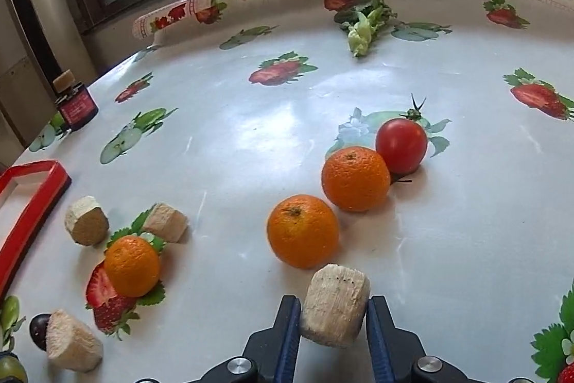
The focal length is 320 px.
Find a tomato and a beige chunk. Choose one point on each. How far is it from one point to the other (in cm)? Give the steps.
Tomato: at (401, 144), depth ≈ 17.3 cm
Beige chunk: at (338, 290), depth ≈ 11.8 cm
Difference across the image ≈ 7.9 cm
Depth difference = 17.3 - 11.8 = 5.5 cm
Straight-line distance = sqrt(difference across the image^2 + depth difference^2) = sqrt(7.9^2 + 5.5^2) = 9.6 cm
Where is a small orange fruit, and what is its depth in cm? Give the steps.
Pixel: (301, 228)
Edges: (269, 243), (336, 220)
Span in pixels = sqrt((336 - 269)^2 + (243 - 220)^2) = 71 px
True span ≈ 3.3 cm
Distance from the camera = focal length * true span / span in pixels = 320 * 3.3 / 71 = 14.9 cm
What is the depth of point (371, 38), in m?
0.339
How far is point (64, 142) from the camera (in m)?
0.344
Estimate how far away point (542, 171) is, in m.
0.175
